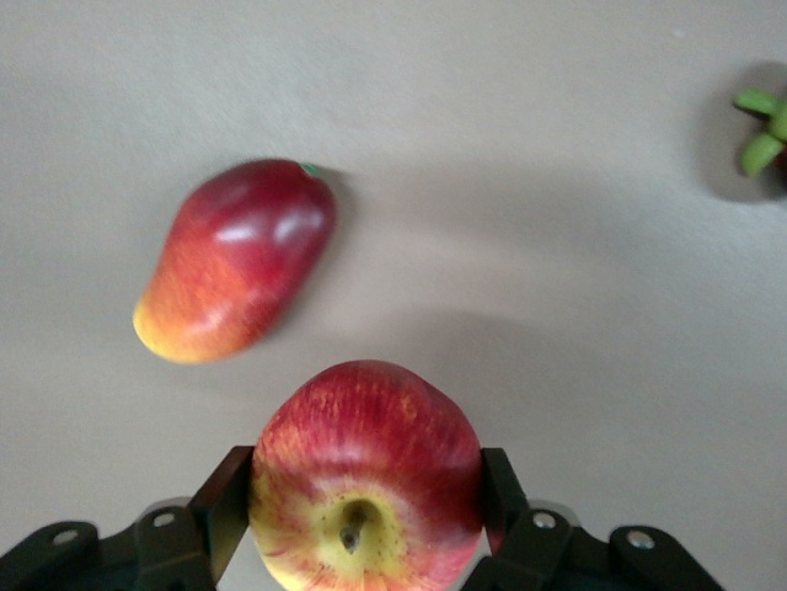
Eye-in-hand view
Query: If the robot picked up the mango, which horizontal direction would it need to carry it to reach the apple?
Result: Right.
Query: I'm curious, is the mango narrower than 200mm? Reply YES or NO.
Result: YES.
Query: So to get the mango to the apple, are we moving it closer to the camera or farther from the camera?
Result: Closer.
Query: Judging by the image, which way, down or up, should the mango go to reach the apple?
Result: Down.
